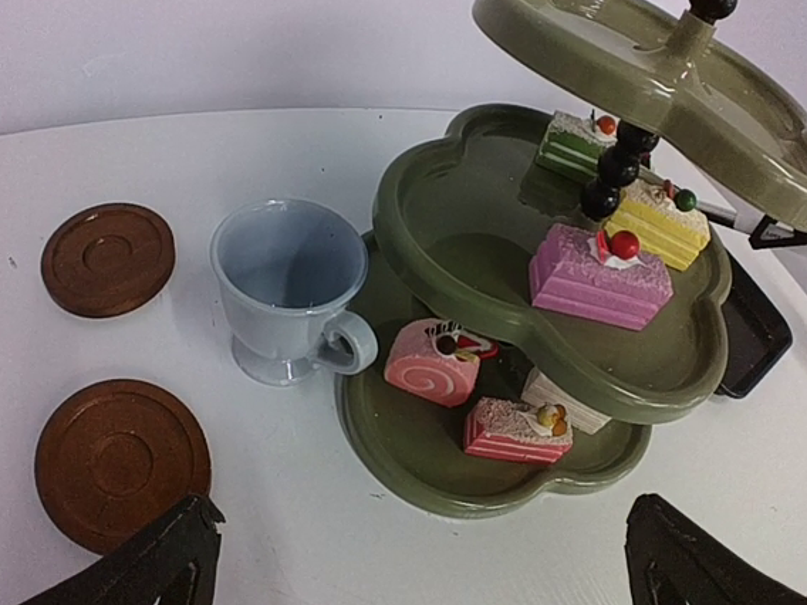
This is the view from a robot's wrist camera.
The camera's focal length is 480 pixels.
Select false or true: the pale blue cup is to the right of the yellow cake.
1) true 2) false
2)
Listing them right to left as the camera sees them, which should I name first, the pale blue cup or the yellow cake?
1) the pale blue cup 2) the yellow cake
2)
